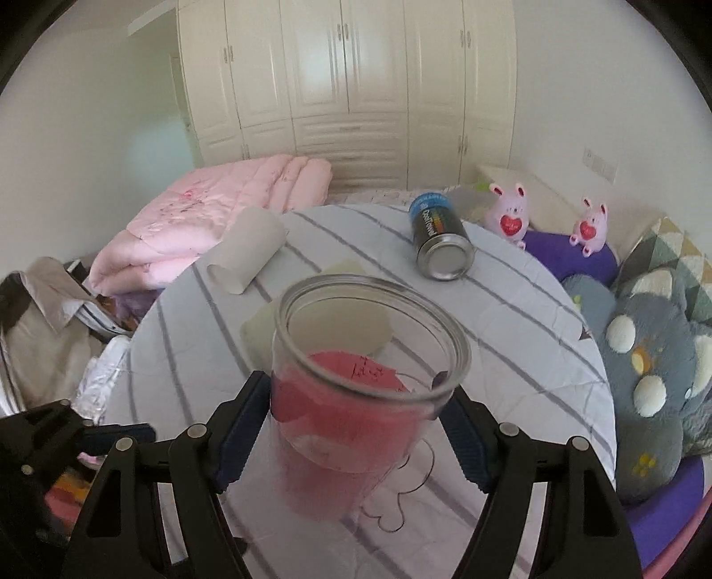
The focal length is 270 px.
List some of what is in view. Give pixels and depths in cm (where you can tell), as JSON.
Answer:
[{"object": "striped round table", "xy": [511, 347], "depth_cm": 22.3}, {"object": "clear plastic cup", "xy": [356, 392]}]

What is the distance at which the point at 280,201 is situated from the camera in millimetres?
985

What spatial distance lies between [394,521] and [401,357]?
133 millimetres

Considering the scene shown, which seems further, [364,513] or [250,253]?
[250,253]

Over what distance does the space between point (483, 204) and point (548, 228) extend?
303 mm

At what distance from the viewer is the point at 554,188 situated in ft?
3.661

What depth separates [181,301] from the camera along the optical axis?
298 millimetres

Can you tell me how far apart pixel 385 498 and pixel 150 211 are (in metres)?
1.396

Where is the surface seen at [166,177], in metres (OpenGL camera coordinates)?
(-2.148, 1.499, -2.415)

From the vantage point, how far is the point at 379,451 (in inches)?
3.45

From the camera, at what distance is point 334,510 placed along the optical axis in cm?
12.8

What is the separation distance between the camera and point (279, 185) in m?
1.077

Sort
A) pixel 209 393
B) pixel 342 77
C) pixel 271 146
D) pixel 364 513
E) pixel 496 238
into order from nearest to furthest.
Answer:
pixel 364 513 < pixel 209 393 < pixel 496 238 < pixel 342 77 < pixel 271 146

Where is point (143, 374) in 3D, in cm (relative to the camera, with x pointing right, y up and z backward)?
(-21.7, -7.2, -22.1)

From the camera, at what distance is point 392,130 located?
1.563 m

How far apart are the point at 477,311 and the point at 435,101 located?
5.947 ft

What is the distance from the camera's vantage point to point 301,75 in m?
1.305

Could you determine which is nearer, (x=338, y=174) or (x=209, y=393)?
(x=209, y=393)
